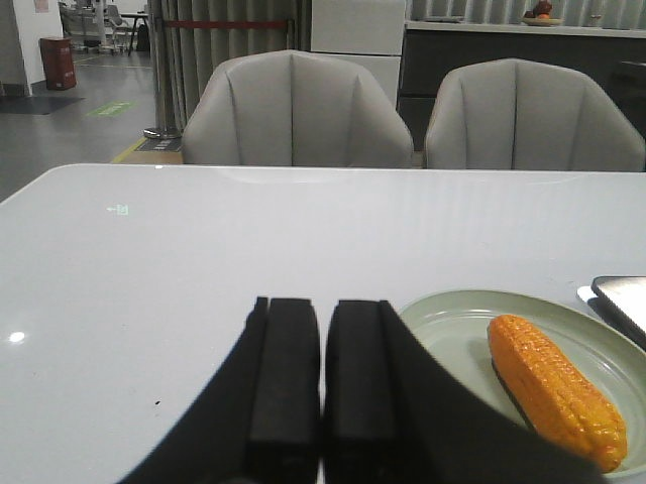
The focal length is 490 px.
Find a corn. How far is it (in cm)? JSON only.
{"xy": [566, 408], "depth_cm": 29.4}
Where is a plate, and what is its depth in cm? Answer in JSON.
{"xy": [449, 322], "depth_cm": 42.6}
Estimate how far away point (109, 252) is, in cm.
55.4
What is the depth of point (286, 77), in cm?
112.5
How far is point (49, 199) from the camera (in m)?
0.685
